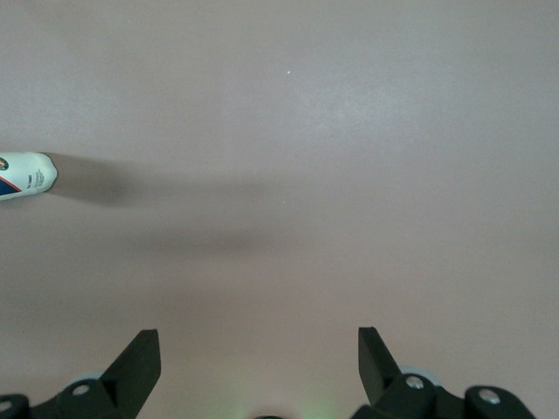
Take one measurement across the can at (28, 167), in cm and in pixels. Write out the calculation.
True size ≈ 7.0 cm
Endpoints: (28, 152), (28, 195)
Size in the image = 195 − 152 = 43 px
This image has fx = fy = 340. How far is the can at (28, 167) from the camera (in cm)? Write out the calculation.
Depth = focal length × true size ÷ size in the image = 340 × 7.0 ÷ 43 = 55.3 cm
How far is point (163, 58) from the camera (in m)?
0.56
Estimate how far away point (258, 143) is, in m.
0.58
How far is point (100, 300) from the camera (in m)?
0.65
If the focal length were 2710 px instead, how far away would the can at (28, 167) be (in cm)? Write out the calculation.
Depth = focal length × true size ÷ size in the image = 2710 × 7.0 ÷ 43 = 441.2 cm
